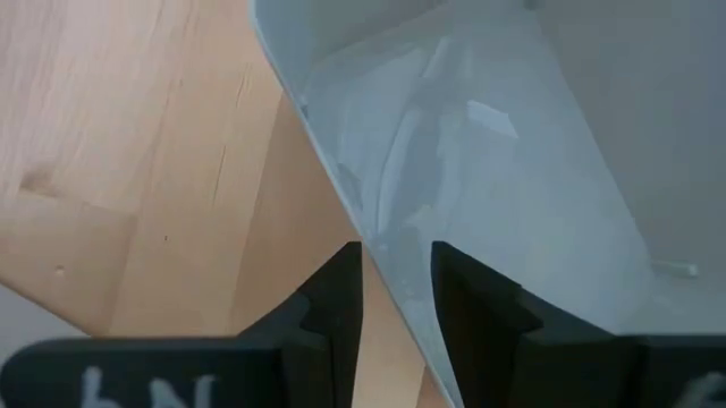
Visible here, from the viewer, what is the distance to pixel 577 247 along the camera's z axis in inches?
7.12

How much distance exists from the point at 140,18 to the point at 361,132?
10.4cm

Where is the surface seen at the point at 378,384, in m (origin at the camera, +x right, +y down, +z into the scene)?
(0.007, 0.082, 0.167)

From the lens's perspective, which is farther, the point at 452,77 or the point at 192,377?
the point at 452,77

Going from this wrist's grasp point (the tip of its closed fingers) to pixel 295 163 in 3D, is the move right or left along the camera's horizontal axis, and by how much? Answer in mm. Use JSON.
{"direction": "left", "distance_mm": 41}

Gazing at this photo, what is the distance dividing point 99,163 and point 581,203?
22.0cm

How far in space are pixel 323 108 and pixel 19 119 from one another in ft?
0.402

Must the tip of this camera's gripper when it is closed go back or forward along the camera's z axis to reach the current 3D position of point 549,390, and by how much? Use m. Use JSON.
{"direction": "back", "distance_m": 0.057}

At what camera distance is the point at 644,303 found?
18.7 centimetres

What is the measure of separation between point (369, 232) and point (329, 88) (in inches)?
2.62

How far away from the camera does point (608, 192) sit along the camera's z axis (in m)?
0.184

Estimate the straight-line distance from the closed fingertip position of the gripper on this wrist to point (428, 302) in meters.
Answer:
0.069

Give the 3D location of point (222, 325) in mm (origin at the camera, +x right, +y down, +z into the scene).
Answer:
(-61, 52, 158)

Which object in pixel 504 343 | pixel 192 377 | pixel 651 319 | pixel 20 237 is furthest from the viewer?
pixel 651 319

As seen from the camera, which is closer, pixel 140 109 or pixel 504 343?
pixel 504 343

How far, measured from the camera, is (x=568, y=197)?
18.0 centimetres

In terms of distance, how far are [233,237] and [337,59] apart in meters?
0.091

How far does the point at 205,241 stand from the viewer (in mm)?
156

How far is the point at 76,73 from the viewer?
149 millimetres

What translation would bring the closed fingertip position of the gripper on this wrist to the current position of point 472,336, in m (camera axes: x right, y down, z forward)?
(0.012, 0.009, -0.032)

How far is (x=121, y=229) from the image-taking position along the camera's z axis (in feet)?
0.499

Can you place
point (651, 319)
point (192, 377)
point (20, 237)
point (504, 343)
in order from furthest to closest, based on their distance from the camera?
point (651, 319), point (20, 237), point (504, 343), point (192, 377)

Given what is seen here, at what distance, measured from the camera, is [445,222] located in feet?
0.561

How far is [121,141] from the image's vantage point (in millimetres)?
152

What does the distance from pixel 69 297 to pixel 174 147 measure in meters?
0.075

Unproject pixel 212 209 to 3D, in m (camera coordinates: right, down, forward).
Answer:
(-0.065, 0.001, 0.157)
